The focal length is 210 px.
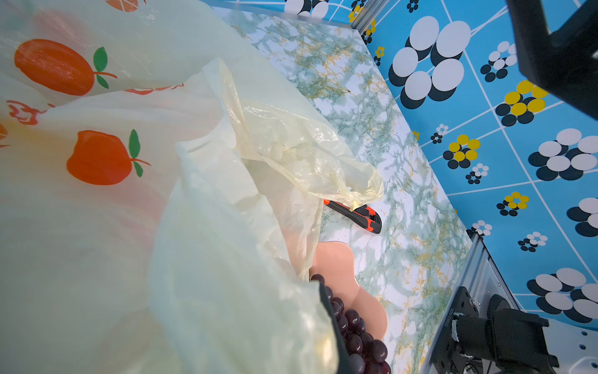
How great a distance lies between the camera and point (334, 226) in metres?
0.365

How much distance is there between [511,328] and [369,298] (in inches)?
11.32

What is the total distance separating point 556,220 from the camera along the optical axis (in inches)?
20.27

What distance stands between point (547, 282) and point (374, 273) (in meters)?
0.567

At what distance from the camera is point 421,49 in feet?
1.986

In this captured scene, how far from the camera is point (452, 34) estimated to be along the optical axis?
1.795 feet

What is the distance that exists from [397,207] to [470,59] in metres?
0.409

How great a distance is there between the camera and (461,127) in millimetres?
595

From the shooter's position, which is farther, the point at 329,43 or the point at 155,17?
the point at 329,43

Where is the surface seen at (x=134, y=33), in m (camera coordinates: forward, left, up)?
(0.213, 0.182, 0.134)

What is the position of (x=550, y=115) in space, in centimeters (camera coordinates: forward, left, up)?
(46.9, -53.7, 12.1)

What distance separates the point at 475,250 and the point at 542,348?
303 millimetres

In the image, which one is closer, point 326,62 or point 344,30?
point 326,62

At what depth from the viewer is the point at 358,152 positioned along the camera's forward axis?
1.526 ft

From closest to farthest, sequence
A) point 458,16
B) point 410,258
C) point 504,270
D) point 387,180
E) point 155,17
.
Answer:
1. point 155,17
2. point 410,258
3. point 387,180
4. point 458,16
5. point 504,270

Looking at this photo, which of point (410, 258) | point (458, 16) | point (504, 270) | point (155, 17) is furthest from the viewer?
point (504, 270)

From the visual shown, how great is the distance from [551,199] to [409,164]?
339 millimetres

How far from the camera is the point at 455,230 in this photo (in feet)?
1.913

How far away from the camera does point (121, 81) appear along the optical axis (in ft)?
0.715

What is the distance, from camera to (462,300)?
0.476 meters

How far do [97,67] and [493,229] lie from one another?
0.886 metres

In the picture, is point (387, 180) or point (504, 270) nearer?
point (387, 180)

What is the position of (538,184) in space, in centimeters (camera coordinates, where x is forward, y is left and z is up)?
(51.7, -56.2, -2.7)
